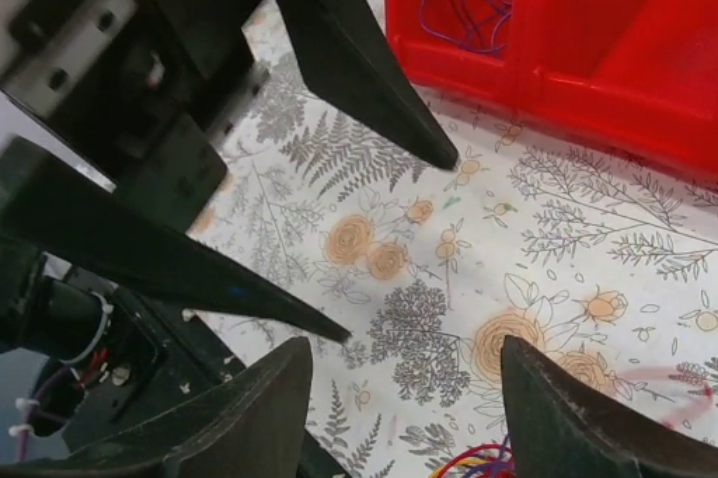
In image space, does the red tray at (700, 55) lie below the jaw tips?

No.

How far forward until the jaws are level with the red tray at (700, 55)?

21.5 centimetres ahead.

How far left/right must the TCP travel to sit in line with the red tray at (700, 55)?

From here, 16.5 centimetres right.

